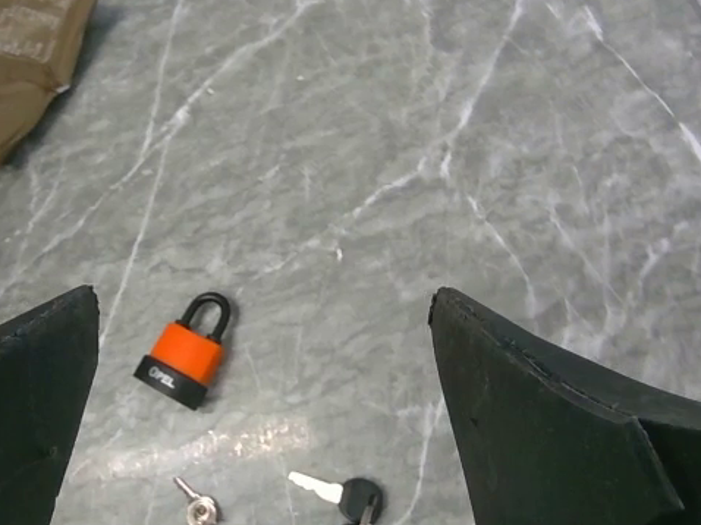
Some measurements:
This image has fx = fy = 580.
If the photo is revealed on screen with a downward wipe, which of the small metal key at (204, 509) or the padlock shows up first?

the padlock

The small metal key at (204, 509) never gets reached by a sideways scan starting at the image centre if the scan goes which way, left or right?

right

If someone viewed this photo upside down, would the small metal key at (204, 509) look lower than the padlock to them?

no

In photo terms, if a rope tied to the small metal key at (204, 509) is pulled rightwards, does the small metal key at (204, 509) move away from the centre or toward the centre?

toward the centre

Which side of the photo is the padlock on, left or right?

left

